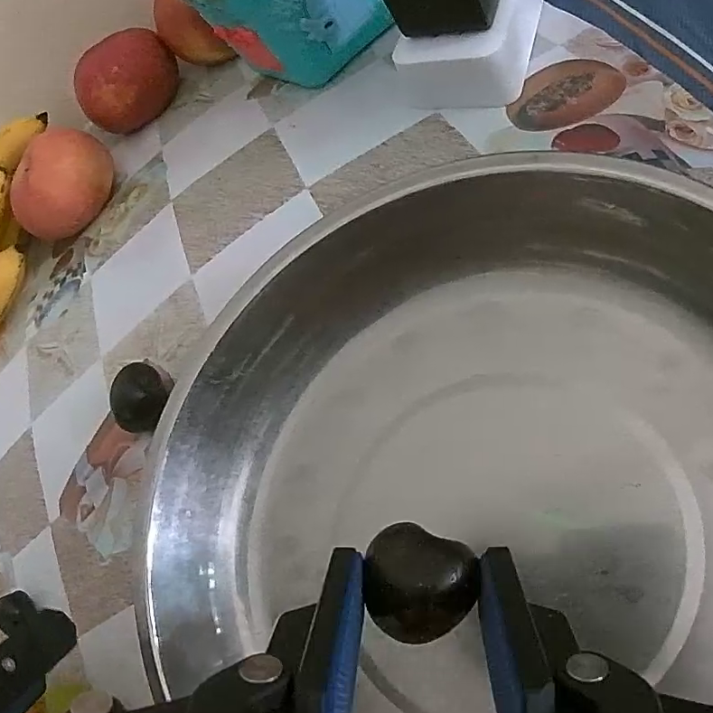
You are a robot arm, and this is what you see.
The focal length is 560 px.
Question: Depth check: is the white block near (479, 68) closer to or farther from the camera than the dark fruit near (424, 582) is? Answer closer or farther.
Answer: farther

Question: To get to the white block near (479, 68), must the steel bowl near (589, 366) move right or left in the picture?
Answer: left

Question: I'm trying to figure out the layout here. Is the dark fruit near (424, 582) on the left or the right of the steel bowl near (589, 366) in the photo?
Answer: left

